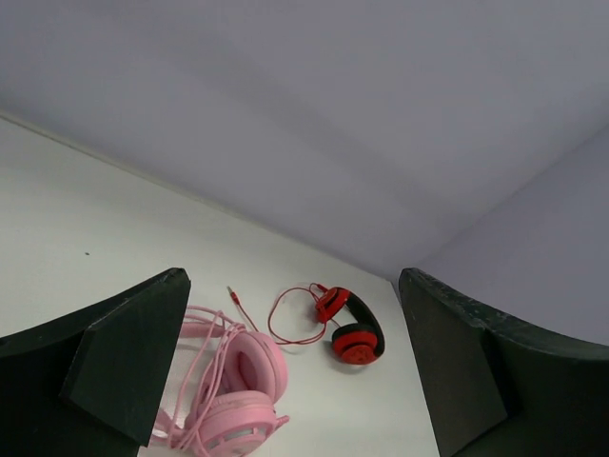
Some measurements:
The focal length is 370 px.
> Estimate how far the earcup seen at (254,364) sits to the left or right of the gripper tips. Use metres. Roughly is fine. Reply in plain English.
0.06 metres left to line up with the earcup seen at (254,364).
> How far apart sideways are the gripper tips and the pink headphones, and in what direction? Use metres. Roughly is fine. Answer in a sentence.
That's 0.08 metres left.
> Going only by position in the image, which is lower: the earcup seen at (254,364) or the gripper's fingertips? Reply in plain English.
In the image, the earcup seen at (254,364) appears lower than the gripper's fingertips.
